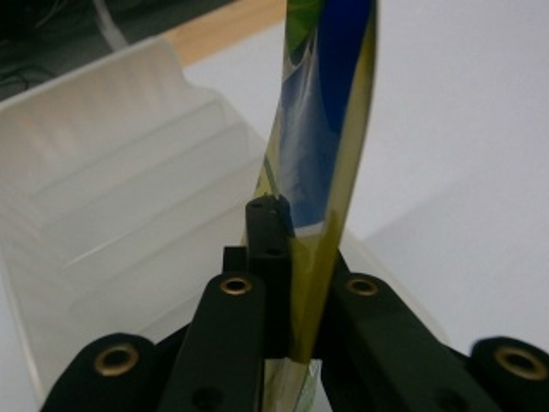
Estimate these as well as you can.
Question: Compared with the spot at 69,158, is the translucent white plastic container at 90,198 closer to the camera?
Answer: Yep

